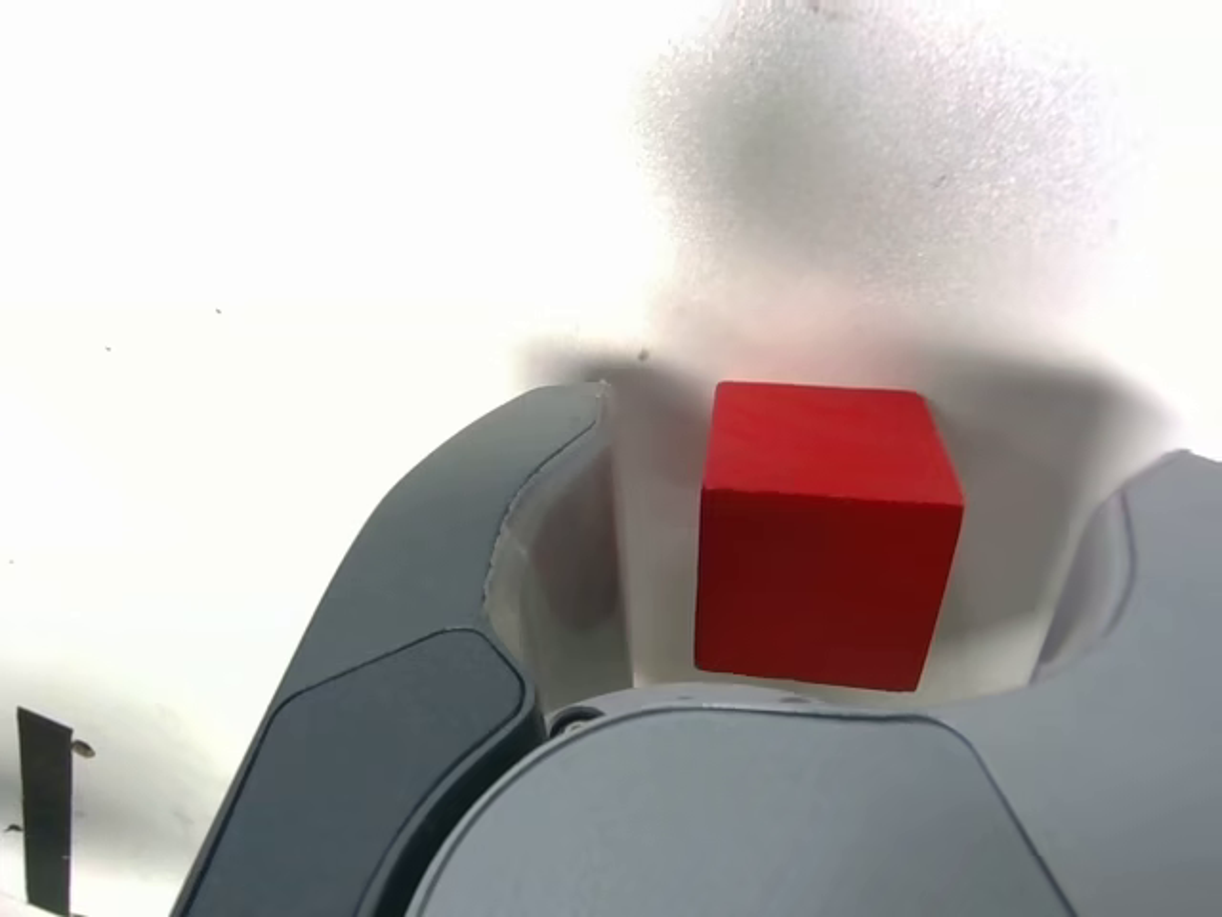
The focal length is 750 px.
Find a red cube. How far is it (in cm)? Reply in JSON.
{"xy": [829, 495], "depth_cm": 11.2}
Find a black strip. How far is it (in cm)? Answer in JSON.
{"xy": [44, 740], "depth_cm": 26.3}
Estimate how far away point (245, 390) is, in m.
0.172
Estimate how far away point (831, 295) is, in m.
0.138
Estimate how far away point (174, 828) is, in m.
0.278
